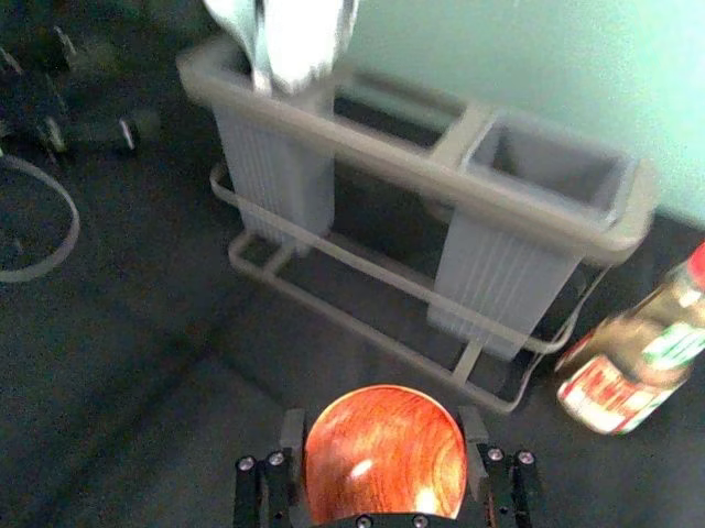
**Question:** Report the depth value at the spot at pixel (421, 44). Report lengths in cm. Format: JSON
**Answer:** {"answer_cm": 73.7}

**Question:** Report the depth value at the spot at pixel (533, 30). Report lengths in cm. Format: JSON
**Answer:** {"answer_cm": 62.8}

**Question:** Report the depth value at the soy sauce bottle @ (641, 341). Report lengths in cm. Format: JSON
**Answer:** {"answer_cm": 22.8}

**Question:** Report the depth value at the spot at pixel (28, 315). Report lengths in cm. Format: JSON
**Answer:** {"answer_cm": 32.6}

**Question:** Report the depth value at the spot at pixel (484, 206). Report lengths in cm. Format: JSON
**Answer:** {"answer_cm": 17.7}

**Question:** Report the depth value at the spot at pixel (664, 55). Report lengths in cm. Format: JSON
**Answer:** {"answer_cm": 56.5}

